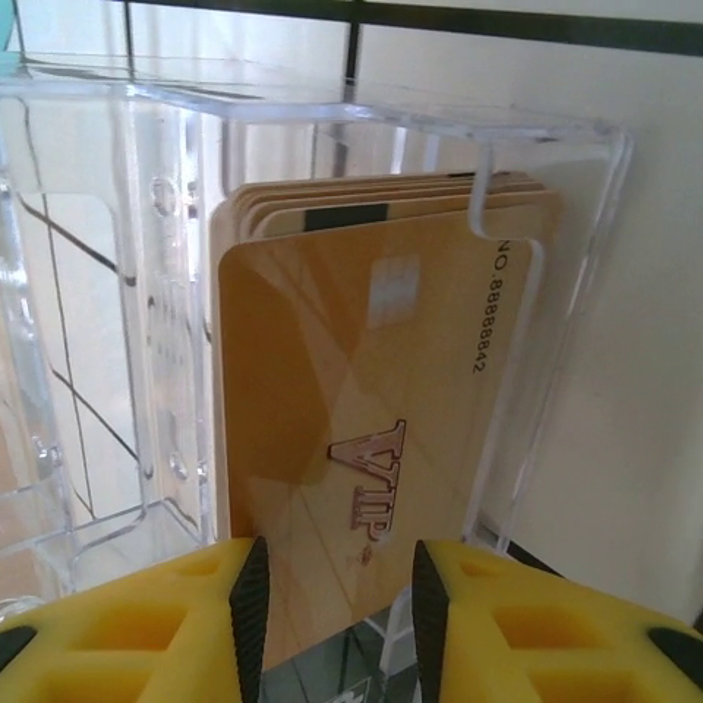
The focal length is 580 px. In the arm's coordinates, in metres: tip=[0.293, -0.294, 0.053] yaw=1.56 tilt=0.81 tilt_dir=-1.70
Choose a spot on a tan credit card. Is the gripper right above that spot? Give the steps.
Tan credit card: pixel (349, 440)
Where the gripper would land: (436, 500)
Error right in the picture ≈ -0.004 m
Error up in the picture ≈ 0.019 m
Picture right, in the arm's axes = (cos(yaw), sin(yaw)) = (cos(1.56), sin(1.56)) = (0.011, 1.000)
Picture up, in the arm's axes = (-sin(yaw), cos(yaw)) = (-1.000, 0.011)
Move = error right × picture right + error up × picture up = -0.004 × (0.011, 1.000) + 0.019 × (-1.000, 0.011) = (-0.019, -0.004) m
New position = tip + move = (0.293, -0.294) + (-0.019, -0.004) = (0.274, -0.298) m
Length of the move = √((-0.019)² + (-0.004)²) = 0.019 m
Lined up (within 0.02 m)? 0.019 < 0.02, so yes
